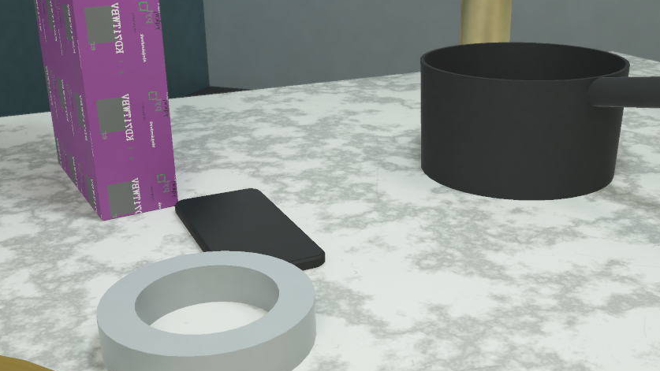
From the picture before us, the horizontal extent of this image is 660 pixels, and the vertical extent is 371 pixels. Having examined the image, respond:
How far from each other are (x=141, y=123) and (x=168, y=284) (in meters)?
0.171

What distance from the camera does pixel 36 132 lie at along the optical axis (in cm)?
80.0

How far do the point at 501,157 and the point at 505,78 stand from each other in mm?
165

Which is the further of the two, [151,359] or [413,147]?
[413,147]

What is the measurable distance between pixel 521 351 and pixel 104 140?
32.9cm

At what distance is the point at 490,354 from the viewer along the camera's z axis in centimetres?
39.1

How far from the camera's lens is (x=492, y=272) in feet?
1.562

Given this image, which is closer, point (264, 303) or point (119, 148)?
point (264, 303)

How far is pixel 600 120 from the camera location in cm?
58.0

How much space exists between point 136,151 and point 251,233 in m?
0.116

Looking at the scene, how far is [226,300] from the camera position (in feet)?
1.471

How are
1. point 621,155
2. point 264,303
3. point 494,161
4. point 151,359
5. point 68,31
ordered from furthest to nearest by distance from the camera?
point 621,155 → point 494,161 → point 68,31 → point 264,303 → point 151,359

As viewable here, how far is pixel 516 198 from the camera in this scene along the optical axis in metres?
0.591

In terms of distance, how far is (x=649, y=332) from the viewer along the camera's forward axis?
0.407 meters

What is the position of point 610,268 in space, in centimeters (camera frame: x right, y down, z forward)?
(17.7, 5.3, 47.8)

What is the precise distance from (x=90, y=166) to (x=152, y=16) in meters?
0.121

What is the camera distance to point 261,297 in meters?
0.437

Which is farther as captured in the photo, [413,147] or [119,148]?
[413,147]

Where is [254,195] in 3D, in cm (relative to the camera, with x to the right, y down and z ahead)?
(-5.9, 0.8, 59.0)

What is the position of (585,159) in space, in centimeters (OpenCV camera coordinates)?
(19.8, -2.0, 58.6)

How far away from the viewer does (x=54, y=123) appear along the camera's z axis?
67.4 cm

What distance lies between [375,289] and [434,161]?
0.199 meters

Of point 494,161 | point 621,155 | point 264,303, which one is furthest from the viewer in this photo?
point 621,155
